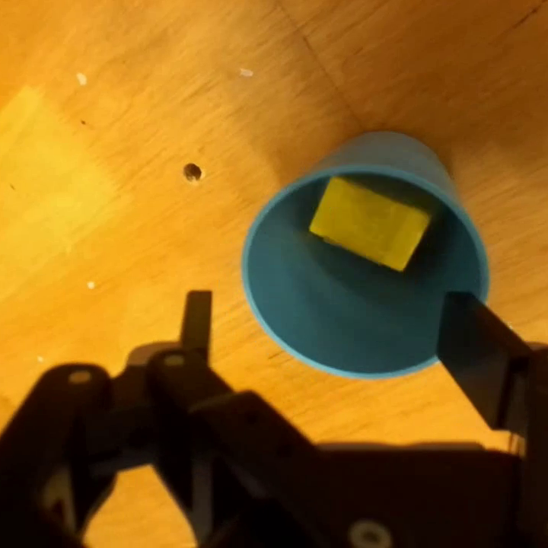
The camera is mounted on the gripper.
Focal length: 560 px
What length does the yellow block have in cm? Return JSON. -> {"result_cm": 3.7}
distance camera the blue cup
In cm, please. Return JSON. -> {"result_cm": 20.1}
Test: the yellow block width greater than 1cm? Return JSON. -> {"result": true}
